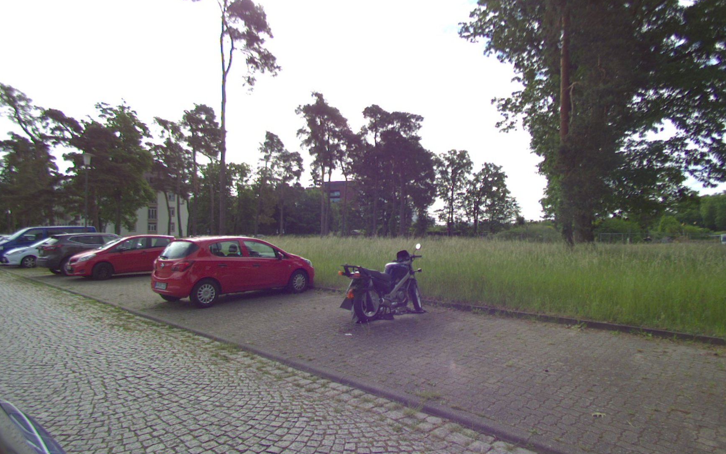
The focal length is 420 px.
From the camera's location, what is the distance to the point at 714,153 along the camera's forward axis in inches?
896

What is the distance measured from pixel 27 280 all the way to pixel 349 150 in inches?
1895

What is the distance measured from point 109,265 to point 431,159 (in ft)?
158

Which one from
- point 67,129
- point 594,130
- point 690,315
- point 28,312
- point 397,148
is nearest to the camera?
point 690,315

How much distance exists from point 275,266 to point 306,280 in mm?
1063

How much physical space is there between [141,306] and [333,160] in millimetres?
50051

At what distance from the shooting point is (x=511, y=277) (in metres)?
8.54

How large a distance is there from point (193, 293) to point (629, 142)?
29137 millimetres

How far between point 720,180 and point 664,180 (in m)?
3.88

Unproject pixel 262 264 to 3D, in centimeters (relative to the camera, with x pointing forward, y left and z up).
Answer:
(986, 234, -86)

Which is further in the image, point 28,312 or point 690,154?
point 690,154

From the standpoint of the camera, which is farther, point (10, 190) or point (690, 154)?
point (10, 190)

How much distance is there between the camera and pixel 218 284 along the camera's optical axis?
29.6 feet

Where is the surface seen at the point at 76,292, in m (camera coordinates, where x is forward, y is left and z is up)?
(11.86, 8.00, -1.77)

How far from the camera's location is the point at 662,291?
684cm

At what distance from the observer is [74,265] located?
1393 centimetres

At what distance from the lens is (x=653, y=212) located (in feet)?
77.8

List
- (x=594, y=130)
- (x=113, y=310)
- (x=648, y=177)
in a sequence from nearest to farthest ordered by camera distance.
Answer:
(x=113, y=310)
(x=594, y=130)
(x=648, y=177)

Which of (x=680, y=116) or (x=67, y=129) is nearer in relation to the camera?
(x=680, y=116)

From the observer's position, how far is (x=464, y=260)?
30.8ft

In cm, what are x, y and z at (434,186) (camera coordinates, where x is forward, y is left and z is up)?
(5776, -987, 552)

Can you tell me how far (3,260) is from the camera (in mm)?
19672

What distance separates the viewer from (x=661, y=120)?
21.0 metres
